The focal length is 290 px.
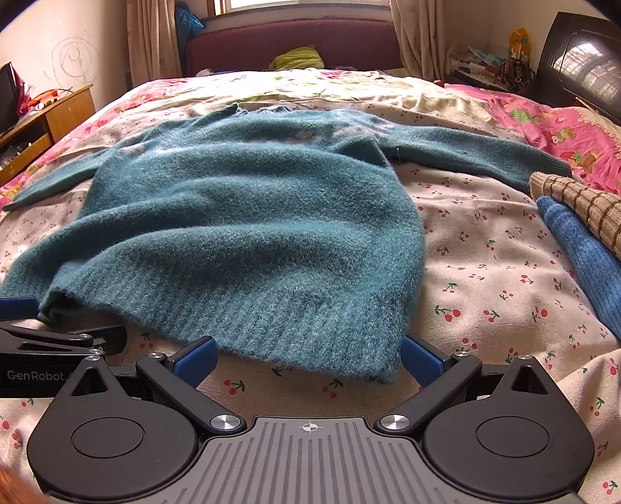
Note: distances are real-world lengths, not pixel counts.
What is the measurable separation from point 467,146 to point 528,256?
0.777 feet

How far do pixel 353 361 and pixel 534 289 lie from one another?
16.1 cm

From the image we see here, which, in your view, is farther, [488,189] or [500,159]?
[500,159]

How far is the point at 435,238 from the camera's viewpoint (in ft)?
0.861

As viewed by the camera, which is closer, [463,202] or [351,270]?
[351,270]

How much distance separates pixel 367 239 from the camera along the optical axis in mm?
231

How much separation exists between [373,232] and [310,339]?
0.380ft

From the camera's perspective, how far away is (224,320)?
17.2cm

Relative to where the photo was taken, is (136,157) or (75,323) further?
(136,157)

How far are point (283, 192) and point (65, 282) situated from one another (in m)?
0.219

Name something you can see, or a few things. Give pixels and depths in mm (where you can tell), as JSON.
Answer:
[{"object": "pink floral blanket", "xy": [562, 131]}, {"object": "blue knit garment", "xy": [582, 252]}, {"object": "tan checked cloth", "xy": [582, 201]}, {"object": "maroon headboard", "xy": [290, 42], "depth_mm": 1574}]

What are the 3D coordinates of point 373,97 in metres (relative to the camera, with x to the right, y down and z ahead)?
(0.142, -0.396, 0.575)

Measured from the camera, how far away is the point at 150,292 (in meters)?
0.177

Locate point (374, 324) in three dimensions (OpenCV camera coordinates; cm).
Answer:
(3.6, 3.2, 16.1)

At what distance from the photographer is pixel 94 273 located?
171 millimetres

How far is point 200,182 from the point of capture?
30.0cm

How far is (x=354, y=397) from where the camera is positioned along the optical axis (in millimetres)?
151

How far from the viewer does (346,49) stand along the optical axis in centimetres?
157.0
